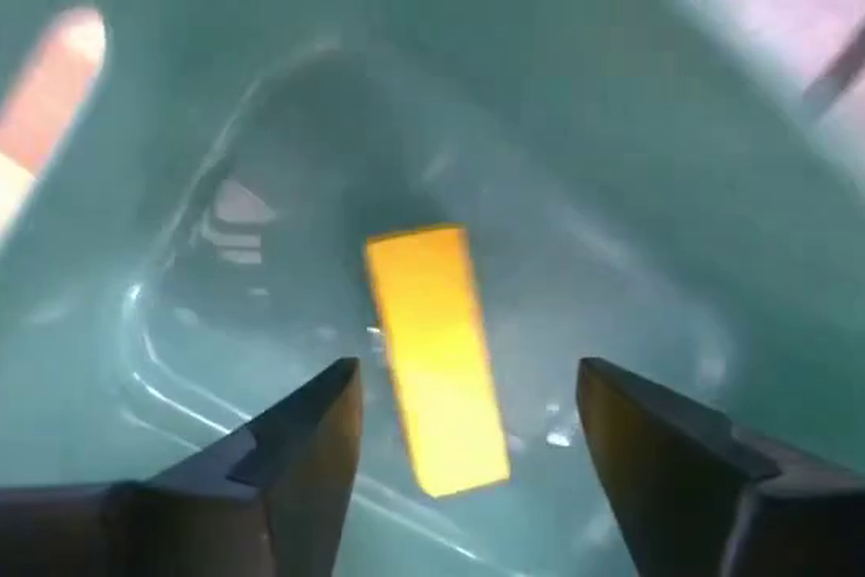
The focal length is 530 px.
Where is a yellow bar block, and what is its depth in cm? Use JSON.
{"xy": [439, 361], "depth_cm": 13.9}
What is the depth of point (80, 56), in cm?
12.7
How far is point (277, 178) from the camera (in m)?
0.138
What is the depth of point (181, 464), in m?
0.065
